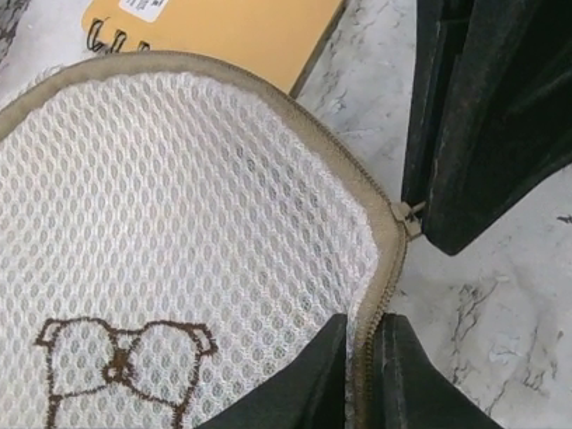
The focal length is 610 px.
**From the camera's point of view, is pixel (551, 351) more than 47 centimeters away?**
nope

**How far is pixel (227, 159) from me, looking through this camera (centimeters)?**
16.4 centimeters.

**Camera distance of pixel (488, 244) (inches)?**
The camera is 10.6 inches from pixel (488, 244).

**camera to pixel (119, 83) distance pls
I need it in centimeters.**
That's 18.3 centimeters.

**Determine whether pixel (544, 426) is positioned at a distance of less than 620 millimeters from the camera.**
yep

